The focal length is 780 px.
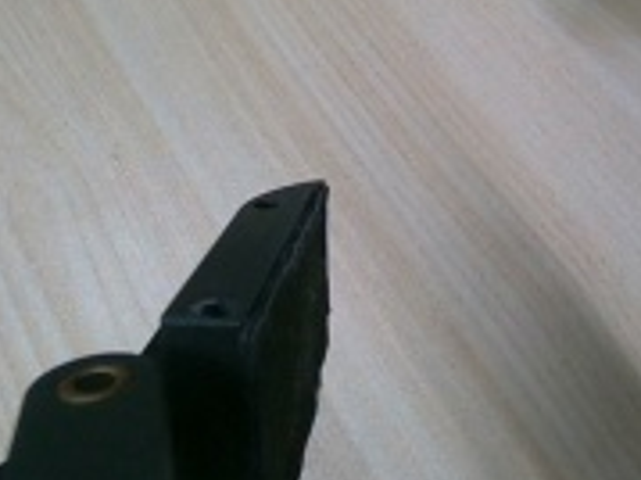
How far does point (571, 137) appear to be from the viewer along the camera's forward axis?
0.494 feet

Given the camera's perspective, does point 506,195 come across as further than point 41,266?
No

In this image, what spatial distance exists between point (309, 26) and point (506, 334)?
0.08 metres

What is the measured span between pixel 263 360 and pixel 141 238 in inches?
4.27

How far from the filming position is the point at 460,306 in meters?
0.15

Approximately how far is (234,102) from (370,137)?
3.4 centimetres

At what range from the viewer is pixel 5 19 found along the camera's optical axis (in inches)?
8.14

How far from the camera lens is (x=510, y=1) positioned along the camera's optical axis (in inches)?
6.40

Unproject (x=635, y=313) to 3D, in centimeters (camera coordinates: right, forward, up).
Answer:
(5.8, 13.8, -1.4)

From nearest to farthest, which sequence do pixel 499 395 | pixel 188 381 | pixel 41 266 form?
1. pixel 188 381
2. pixel 499 395
3. pixel 41 266

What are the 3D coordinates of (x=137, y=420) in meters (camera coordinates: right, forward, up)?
(-0.014, 0.066, -0.014)

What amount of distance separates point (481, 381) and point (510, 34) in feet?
0.24

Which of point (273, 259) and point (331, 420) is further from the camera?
point (331, 420)

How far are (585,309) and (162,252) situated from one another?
3.51 inches

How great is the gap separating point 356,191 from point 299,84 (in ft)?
0.10

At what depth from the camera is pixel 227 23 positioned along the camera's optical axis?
0.606 feet

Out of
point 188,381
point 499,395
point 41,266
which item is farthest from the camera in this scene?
point 41,266

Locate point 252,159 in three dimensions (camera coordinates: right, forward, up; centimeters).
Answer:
(-1.4, 17.3, 1.8)

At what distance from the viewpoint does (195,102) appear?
182 millimetres

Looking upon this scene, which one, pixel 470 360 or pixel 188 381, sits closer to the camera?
pixel 188 381

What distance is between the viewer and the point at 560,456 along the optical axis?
0.447 ft

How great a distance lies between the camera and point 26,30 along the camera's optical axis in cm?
20.3

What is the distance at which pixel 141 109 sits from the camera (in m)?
0.19
